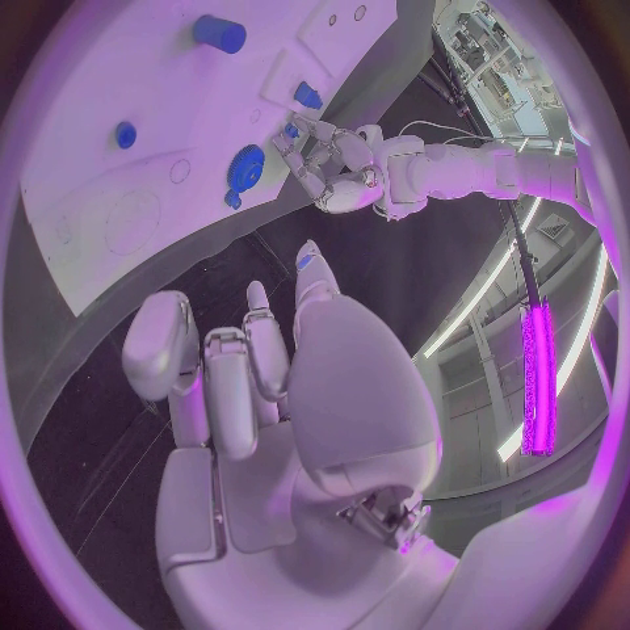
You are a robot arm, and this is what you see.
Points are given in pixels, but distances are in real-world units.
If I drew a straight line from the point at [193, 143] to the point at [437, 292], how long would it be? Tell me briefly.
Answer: 1104 millimetres
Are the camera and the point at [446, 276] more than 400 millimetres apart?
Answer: Yes.
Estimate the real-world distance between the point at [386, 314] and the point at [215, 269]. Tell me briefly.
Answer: Around 888 millimetres, point to point.
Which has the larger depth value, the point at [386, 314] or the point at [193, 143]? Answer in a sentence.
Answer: I think the point at [386, 314].
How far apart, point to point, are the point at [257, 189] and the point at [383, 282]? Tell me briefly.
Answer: About 772 millimetres.
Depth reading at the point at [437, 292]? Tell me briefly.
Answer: Somewhere near 841 millimetres.
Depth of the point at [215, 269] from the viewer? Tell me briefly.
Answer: Close to 674 millimetres.
